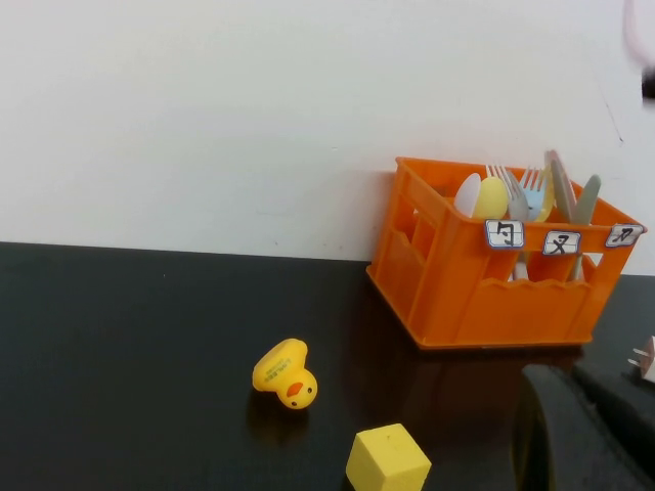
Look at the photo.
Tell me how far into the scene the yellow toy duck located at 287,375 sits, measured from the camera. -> It's roughly 44.9 centimeters from the lens.
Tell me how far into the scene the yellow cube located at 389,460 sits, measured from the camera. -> It's roughly 38.8 centimeters from the lens.
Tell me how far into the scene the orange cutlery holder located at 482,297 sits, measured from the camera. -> It's roughly 55.1 centimeters from the lens.
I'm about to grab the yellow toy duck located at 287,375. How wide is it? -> That'd be about 4.7 centimeters.
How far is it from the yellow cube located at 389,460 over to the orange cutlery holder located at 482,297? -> They're about 21.2 centimeters apart.
